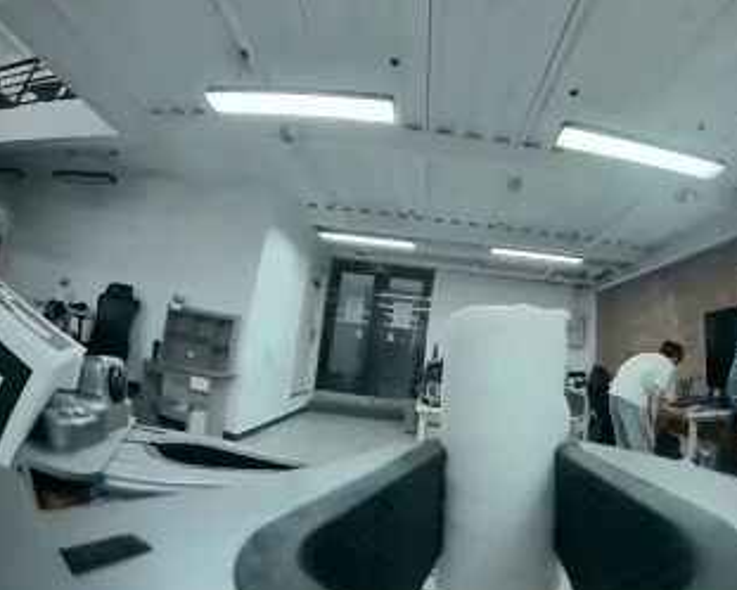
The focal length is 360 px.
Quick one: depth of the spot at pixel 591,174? 2385 millimeters from the camera.
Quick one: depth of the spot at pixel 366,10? 1664 millimeters from the camera.
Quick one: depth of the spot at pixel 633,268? 3953 millimeters from the camera.
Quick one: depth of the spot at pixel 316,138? 2769 millimeters from the camera.
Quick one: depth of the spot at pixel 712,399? 2218 millimeters from the camera.
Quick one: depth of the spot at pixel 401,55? 1936 millimeters from the camera.
